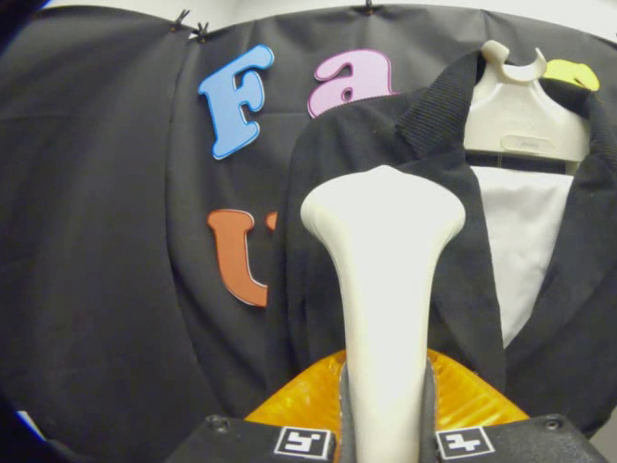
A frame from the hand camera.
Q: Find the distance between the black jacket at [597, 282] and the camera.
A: 14.3 cm
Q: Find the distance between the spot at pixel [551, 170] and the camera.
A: 18.6 cm
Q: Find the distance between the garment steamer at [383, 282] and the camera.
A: 11.5 cm
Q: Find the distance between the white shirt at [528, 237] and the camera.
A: 18.1 cm
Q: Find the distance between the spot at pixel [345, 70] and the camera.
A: 67.8 cm
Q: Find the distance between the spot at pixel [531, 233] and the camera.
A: 18.0 cm
